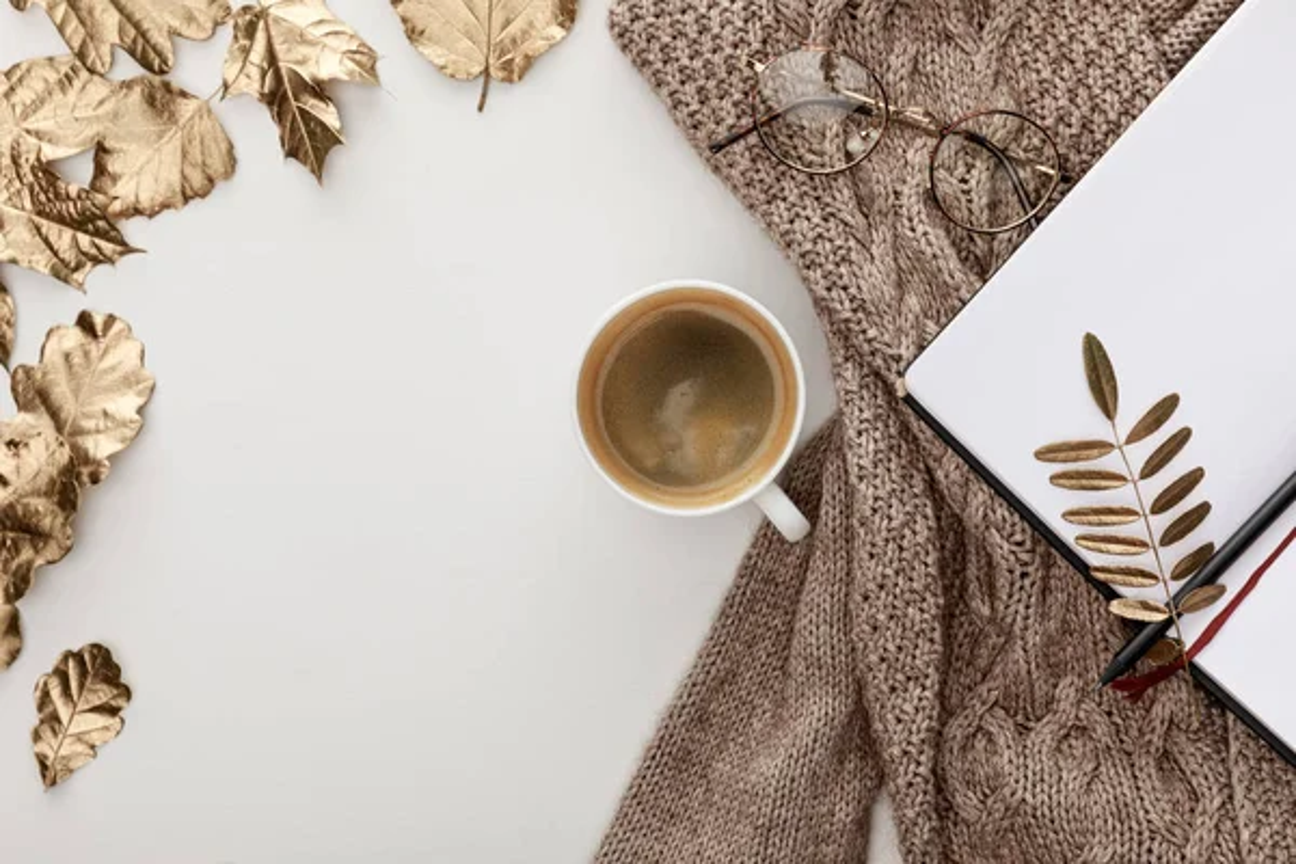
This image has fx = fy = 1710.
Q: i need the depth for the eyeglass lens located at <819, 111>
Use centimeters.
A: 70.1 centimeters
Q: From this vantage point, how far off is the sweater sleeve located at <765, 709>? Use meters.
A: 0.748 meters
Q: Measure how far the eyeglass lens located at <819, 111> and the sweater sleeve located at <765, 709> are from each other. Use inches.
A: 10.2 inches
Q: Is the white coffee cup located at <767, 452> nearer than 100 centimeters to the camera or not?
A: yes
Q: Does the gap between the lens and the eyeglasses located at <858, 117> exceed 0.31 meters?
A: yes
